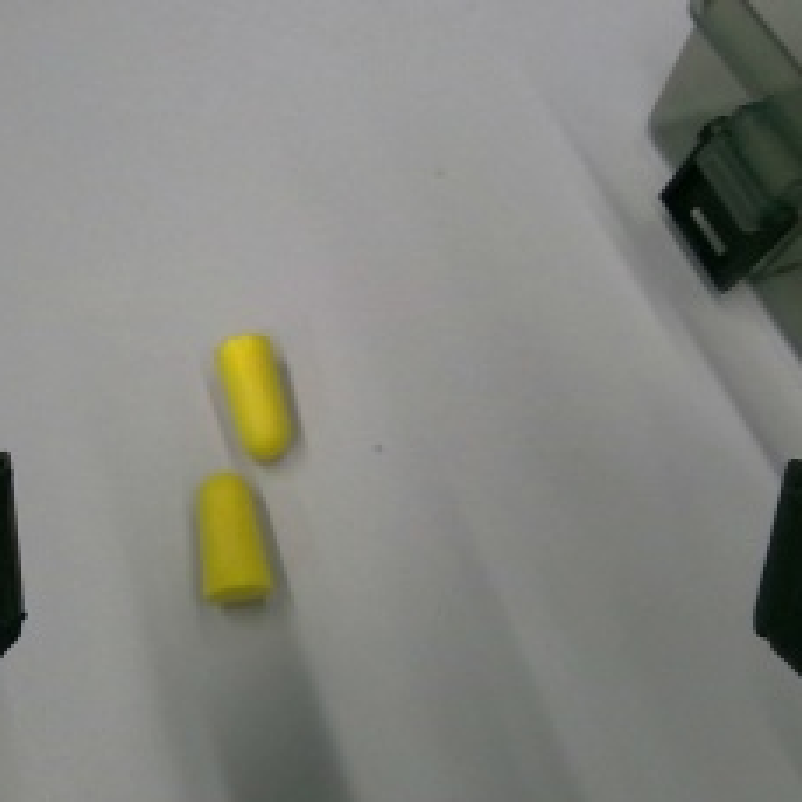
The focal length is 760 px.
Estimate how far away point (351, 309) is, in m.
0.171
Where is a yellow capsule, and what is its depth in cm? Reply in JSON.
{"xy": [232, 548], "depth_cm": 13.8}
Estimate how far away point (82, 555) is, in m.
0.150
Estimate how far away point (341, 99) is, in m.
0.196
